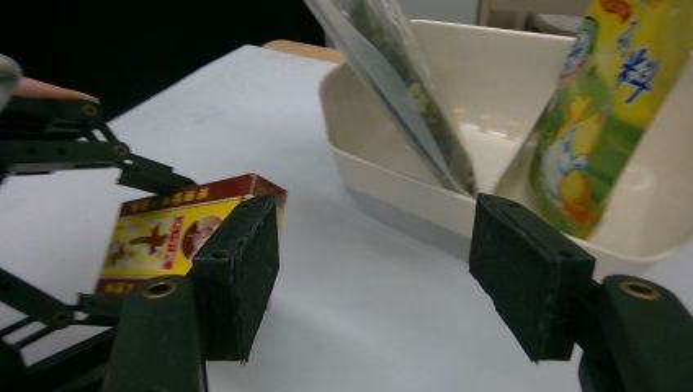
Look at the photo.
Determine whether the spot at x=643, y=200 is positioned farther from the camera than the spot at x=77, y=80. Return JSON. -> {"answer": false}
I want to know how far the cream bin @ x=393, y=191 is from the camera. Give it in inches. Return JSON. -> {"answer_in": 10.1}
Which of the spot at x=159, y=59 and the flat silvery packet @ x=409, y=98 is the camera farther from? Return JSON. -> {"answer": "spot at x=159, y=59"}
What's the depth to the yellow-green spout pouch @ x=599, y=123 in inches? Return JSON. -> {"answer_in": 6.8}
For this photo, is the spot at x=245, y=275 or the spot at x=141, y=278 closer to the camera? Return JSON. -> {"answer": "spot at x=245, y=275"}
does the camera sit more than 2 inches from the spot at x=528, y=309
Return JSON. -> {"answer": true}
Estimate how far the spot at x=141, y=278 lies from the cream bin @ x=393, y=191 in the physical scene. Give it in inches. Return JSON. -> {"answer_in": 6.5}
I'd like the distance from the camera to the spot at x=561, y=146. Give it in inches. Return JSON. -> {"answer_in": 8.1}
